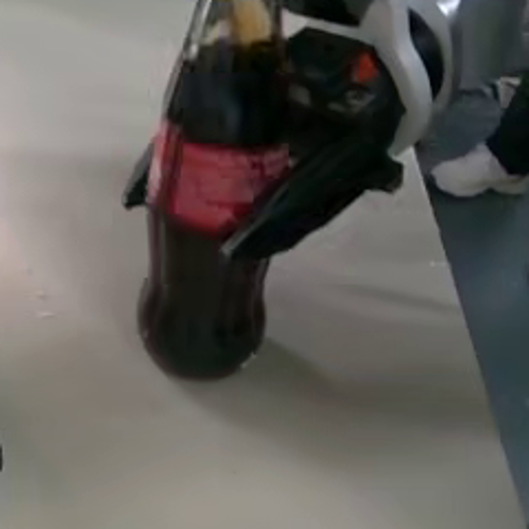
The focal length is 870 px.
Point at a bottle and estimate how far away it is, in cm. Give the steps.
Location: (221, 146)
Opposite edges: (159, 133), (288, 151)
Size in pixels = sqrt((288 - 159)**2 + (151 - 133)**2) = 130 px
Actual size ~ 4.5 cm
Distance from the camera = focal length * actual size / size in pixels = 870 * 4.5 / 130 = 30.1 cm
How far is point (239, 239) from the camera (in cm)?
30.4
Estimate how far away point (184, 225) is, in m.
0.309
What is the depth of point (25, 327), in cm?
35.9
